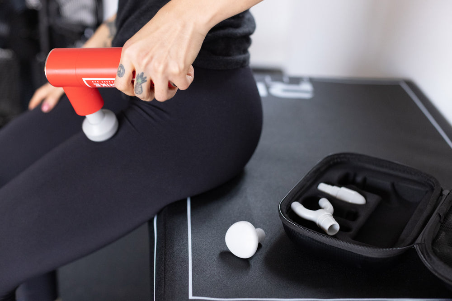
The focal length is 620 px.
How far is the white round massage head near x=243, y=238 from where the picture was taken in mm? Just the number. 688
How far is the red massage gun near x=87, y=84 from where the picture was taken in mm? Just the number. 672
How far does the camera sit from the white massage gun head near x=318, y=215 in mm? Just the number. 686
